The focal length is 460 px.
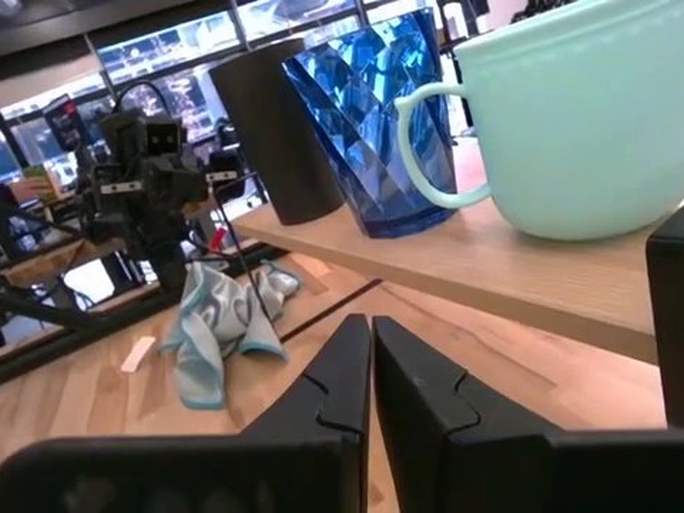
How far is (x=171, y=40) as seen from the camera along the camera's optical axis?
4126 mm

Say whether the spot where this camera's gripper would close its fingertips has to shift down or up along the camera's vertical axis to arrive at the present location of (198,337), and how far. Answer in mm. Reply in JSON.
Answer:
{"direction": "down", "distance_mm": 68}

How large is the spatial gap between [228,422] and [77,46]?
432.7 centimetres

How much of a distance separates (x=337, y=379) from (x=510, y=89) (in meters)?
0.15

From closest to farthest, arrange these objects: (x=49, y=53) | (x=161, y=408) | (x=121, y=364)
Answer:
(x=161, y=408) → (x=121, y=364) → (x=49, y=53)

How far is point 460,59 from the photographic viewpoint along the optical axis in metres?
0.19

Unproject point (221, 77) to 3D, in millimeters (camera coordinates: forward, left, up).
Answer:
(331, 86, 128)

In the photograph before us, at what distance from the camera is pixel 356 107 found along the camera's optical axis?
0.838ft

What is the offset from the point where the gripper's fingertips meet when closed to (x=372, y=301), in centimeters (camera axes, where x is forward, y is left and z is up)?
(44.3, -2.7, -3.5)

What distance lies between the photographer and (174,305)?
744mm

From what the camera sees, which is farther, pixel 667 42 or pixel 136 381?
pixel 136 381

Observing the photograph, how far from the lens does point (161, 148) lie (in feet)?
1.94

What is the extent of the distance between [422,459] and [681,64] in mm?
176

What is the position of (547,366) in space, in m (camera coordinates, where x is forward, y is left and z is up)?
(0.364, -0.162, -0.087)

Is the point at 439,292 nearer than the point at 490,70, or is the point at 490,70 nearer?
the point at 490,70

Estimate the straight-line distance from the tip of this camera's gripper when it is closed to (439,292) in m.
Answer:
0.11

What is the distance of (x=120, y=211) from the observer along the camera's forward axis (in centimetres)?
59.2

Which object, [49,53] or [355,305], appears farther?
[49,53]

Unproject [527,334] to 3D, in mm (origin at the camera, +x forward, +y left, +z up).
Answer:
(409, -164, -69)

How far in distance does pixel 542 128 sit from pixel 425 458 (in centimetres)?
14.7

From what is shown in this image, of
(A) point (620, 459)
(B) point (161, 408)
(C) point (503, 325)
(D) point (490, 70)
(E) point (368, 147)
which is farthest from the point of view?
(B) point (161, 408)

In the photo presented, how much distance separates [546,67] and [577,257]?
0.08m

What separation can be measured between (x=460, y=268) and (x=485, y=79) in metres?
0.08

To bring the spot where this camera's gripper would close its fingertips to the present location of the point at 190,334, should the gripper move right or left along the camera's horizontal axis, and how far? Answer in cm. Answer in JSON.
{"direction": "left", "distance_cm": 17.4}

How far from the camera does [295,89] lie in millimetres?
271

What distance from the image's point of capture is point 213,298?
22.70 inches

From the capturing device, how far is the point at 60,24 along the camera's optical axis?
364.8cm
